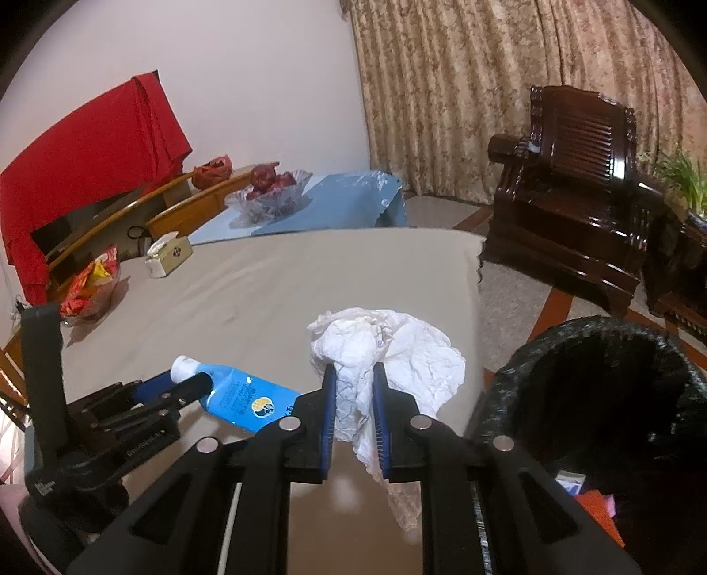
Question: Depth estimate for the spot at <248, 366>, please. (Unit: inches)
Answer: 11.5 inches

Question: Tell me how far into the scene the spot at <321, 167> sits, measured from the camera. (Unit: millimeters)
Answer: 2058 millimeters

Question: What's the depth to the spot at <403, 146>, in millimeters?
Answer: 2083 millimeters

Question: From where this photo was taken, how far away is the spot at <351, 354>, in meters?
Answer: 0.120 meters

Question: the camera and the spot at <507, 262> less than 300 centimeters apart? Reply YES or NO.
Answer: YES

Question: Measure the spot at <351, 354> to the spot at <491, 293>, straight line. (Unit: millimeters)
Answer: 1115 millimeters

